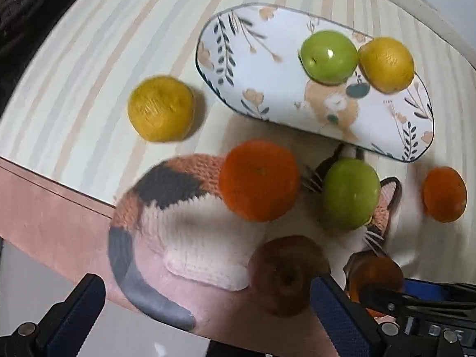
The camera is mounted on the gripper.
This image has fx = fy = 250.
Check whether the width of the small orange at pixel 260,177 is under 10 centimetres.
Yes.
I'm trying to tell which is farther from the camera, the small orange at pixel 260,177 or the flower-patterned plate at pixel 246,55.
The flower-patterned plate.
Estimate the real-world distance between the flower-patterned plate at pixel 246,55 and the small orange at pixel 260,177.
5.8 inches.
